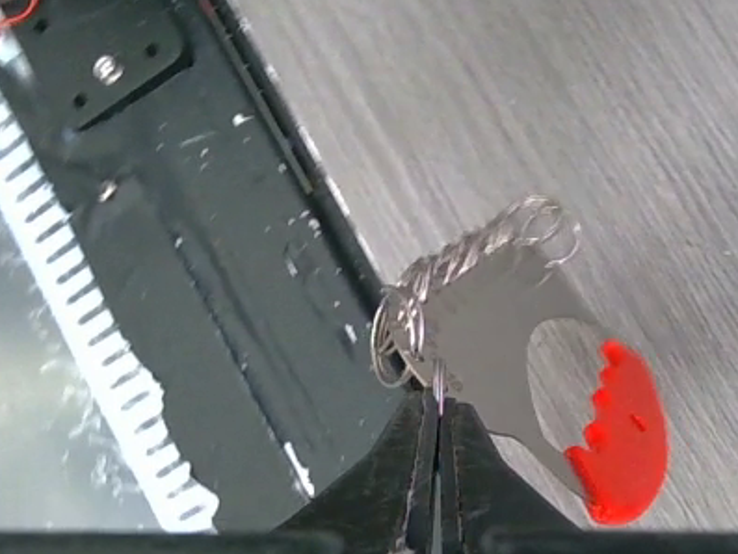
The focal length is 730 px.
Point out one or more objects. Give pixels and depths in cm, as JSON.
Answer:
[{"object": "black base rail", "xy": [207, 160], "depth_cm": 33.0}]

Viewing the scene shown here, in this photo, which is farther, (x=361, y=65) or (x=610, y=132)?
(x=361, y=65)

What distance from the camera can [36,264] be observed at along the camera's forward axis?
1.144 feet

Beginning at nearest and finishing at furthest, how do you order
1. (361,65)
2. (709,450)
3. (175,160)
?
(709,450), (361,65), (175,160)

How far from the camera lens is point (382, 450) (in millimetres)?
109

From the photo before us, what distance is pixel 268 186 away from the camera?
321 mm

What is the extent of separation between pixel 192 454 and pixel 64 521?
0.071m

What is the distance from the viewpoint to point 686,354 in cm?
26.8

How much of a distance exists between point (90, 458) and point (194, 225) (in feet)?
0.374

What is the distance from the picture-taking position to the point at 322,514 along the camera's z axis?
0.084 meters

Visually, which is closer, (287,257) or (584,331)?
(584,331)

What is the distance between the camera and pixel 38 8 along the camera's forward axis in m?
0.352

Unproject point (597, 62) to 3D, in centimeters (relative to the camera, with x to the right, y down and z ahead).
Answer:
(9.1, -8.5, 28.5)

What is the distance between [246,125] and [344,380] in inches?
4.64

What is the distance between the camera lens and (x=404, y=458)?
0.104m

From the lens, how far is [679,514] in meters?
0.264

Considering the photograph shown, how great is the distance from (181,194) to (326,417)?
0.117 m

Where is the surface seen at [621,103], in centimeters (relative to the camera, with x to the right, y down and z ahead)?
(9.9, -6.8, 28.1)
